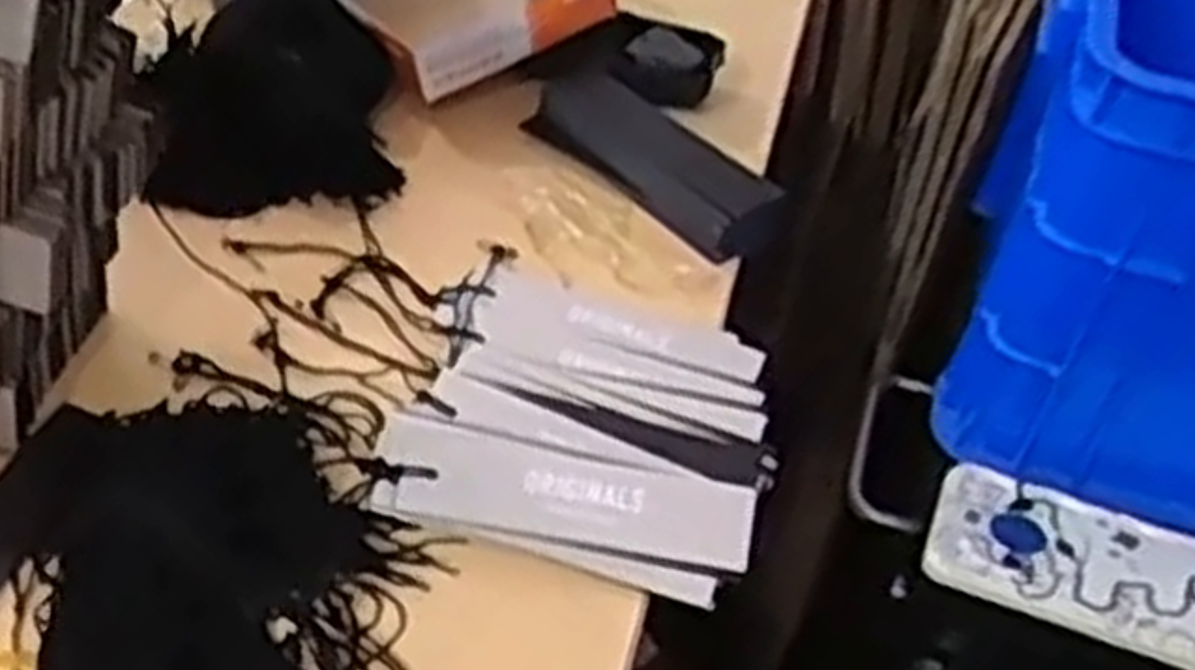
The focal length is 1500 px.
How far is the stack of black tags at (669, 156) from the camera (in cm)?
70.0
